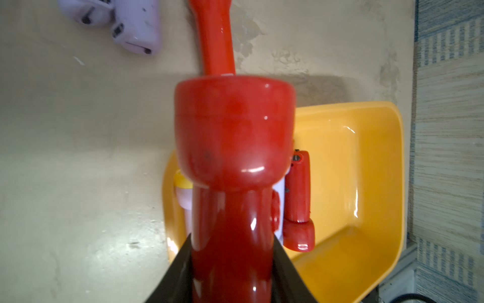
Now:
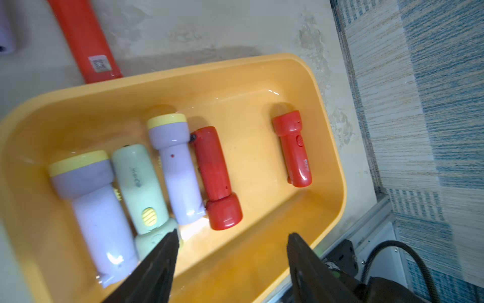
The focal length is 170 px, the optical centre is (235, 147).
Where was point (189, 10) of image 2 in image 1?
[295, 31]
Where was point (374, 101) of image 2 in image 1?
[429, 150]
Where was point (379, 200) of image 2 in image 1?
[407, 247]
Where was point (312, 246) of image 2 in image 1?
[366, 291]
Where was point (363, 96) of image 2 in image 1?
[419, 142]
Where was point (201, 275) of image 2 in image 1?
hidden
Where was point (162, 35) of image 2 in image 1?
[269, 54]
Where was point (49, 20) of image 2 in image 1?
[183, 24]
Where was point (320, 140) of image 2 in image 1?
[385, 187]
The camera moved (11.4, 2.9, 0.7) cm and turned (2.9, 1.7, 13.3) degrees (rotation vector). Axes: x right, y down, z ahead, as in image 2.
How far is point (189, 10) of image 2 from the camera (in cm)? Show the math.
Same point in image 1: (295, 31)
Lens distortion: small, but non-square pixels can throw off triangulation
Estimated depth ~ 25.6 cm
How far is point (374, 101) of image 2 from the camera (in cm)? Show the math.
Same point in image 1: (429, 150)
Lens distortion: small
Without the rotation = (429, 150) rotated by (-2.9, -1.7, -13.3) degrees = (414, 116)
Disparity in x = 414 - 374 = 40 px
Pixels from centre = 414 - 235 = 179 px
Depth = (focal length * move right - pixels from centre * move ahead) / disparity = (170 * 11.4 - 179 * 0.7) / 40 = (1938 - 125.3) / 40 = 1812.7 / 40 = 45.3 cm
